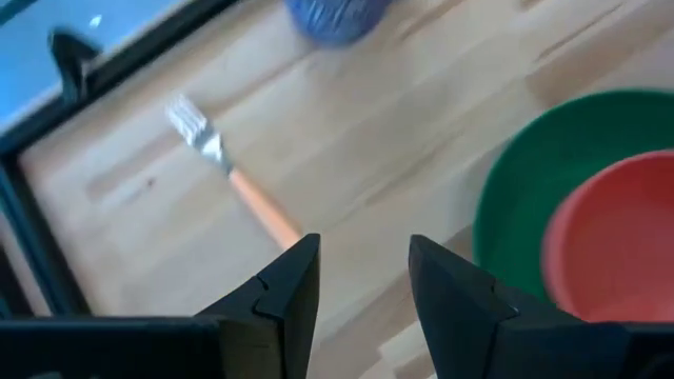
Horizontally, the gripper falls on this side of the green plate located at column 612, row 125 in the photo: left
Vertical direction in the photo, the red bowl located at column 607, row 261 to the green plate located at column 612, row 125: up.
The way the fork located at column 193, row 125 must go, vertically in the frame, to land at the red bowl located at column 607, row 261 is down.
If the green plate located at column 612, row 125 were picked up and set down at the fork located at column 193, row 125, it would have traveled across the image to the left.
